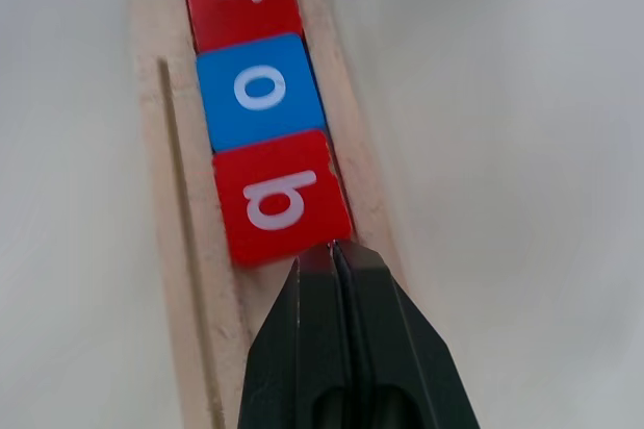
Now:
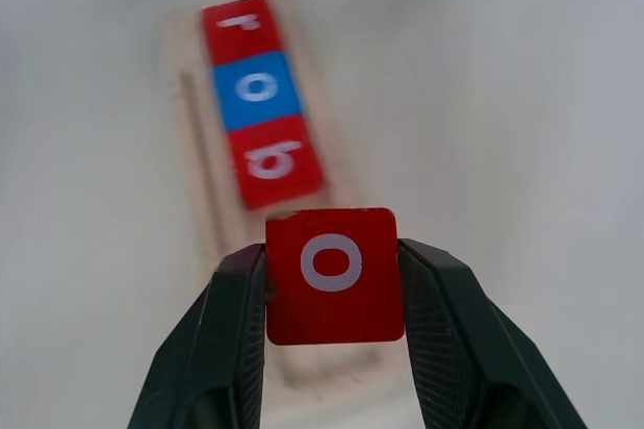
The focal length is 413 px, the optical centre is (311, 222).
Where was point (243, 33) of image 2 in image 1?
[244, 5]
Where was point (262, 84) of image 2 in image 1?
[268, 84]
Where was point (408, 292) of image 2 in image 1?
on the gripper
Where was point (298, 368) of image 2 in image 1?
out of view
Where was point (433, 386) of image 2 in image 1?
on the gripper
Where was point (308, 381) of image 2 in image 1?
out of view
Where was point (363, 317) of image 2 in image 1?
out of view
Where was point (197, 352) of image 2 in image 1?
on the gripper
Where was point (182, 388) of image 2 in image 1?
on the gripper
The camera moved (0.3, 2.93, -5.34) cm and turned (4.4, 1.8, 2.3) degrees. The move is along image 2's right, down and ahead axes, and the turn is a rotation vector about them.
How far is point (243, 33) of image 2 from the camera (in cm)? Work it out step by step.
In image 1: (244, 5)
Lens distortion: small
Corrected for the turn = (244, 5) rotated by (-4.4, -1.8, -2.3) degrees = (225, 46)
Shift in x = 225 − 243 = -18 px
Pixels from centre = 225 − 311 = -86 px
Depth = (focal length × move right − pixels from centre × move ahead) ÷ shift = (413 × 0.3 − (-86) × (-5.34)) ÷ (-18) = (123.9 − 459.24) ÷ (-18) = -335.34 ÷ (-18) = 18.6 cm
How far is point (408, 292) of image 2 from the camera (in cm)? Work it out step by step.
In image 1: it moves with the camera, so can't triangulate
Depth by eye ≈ 9.1 cm
